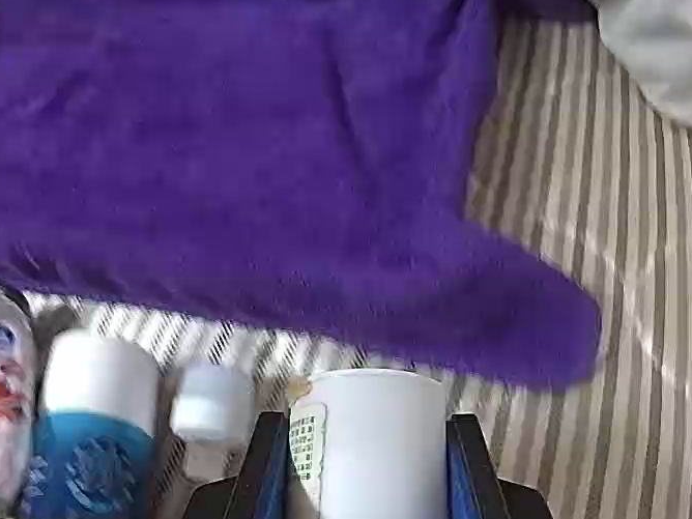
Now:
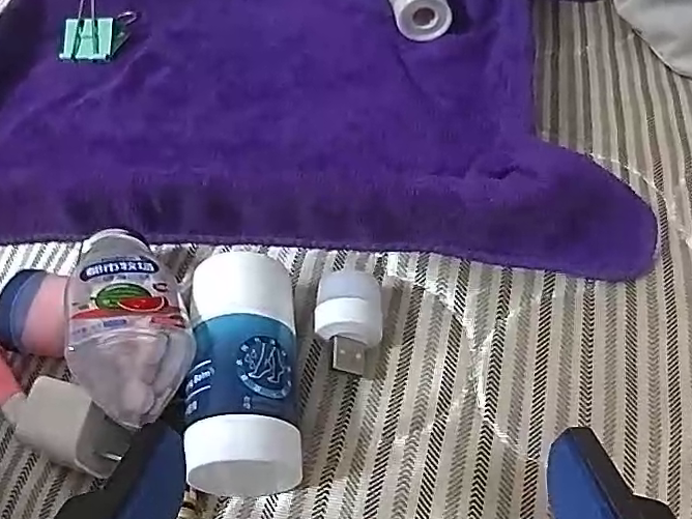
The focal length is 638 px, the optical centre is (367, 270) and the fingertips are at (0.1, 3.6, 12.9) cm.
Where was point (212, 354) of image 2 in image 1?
[50, 454]
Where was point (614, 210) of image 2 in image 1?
[543, 307]
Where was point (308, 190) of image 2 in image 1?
[180, 265]
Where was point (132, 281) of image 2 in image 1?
out of view
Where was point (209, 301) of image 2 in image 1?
[57, 391]
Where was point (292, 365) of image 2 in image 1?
[140, 468]
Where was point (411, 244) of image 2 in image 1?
[302, 329]
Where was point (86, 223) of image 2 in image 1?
out of view
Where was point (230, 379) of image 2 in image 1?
[59, 485]
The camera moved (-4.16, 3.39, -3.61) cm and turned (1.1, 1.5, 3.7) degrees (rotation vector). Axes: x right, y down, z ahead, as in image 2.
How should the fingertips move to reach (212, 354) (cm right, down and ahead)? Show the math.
Match in image 1: (50, 454)
Lens distortion: too large to triangulate
Depth ≈ 18.9 cm
Right of the camera ≈ -4.7 cm
Down from the camera ≈ 2.6 cm
Offset = (right, down, depth) - fingertips = (-4.7, 2.6, 18.9) - (0.1, 3.6, 12.9) = (-4.8, -1.0, 6.0) cm
If I closed now, would that point be between the fingertips? no
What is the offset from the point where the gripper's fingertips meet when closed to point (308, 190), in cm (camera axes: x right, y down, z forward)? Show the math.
Match in image 1: (180, 265)
Lens distortion: small
With the camera's turn undone = (180, 265) rotated by (-1.1, -1.5, -3.7) degrees = (162, 290)
Parallax in x = 162 - 308 = -146 px
Pixels from centre = 162 - 367 = -205 px
Depth = (focal length · move right - pixels from centre · move ahead) / parallax = (638 · (-4.16) - (-205) · (-3.61)) / (-146) = (-2654.08 - 740.05) / (-146) = -3394.13 / (-146) = 23.2 cm
Right of the camera = (x - centre x) · depth / focal length = (308 - 367) · 23.2 / 638 = -2.1 cm
Down from the camera = (y - centre y) · depth / focal length = (190 - 270) · 23.2 / 638 = -2.9 cm
Offset = (right, down, depth) - fingertips = (-2.1, -2.9, 23.2) - (0.1, 3.6, 12.9) = (-2.2, -6.5, 10.3) cm
If I closed now, would that point be between the fingertips? no
